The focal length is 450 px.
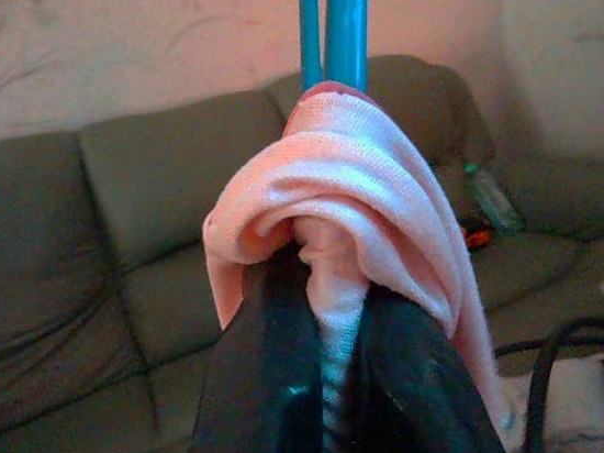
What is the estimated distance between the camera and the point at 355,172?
0.07 metres

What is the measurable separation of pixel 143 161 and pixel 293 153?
961mm

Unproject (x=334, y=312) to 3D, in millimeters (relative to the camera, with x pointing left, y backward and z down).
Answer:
(-5, -66, 13)

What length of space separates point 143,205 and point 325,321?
954 mm

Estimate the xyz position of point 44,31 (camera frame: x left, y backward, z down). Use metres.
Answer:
(0.522, -0.891, -0.395)

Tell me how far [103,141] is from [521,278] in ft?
3.07

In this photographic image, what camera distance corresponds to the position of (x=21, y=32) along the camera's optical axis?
34.62 inches

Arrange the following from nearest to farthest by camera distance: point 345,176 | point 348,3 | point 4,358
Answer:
point 345,176
point 348,3
point 4,358

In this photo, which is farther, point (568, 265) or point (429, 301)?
point (568, 265)

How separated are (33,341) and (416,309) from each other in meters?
0.99

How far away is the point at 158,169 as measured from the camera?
0.96 metres

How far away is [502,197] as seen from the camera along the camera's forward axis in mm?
1223

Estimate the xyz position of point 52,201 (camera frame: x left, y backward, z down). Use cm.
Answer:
(51.2, -89.5, -5.1)

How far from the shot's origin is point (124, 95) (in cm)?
97.4

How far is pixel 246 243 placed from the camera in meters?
0.07

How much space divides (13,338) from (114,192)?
0.34m

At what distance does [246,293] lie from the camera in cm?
7.1

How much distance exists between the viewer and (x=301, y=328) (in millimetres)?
62

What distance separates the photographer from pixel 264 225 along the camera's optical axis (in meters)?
0.07

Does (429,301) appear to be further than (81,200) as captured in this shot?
No

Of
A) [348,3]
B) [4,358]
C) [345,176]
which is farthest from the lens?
[4,358]

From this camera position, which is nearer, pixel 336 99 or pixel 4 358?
pixel 336 99

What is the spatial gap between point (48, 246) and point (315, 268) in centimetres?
96.8
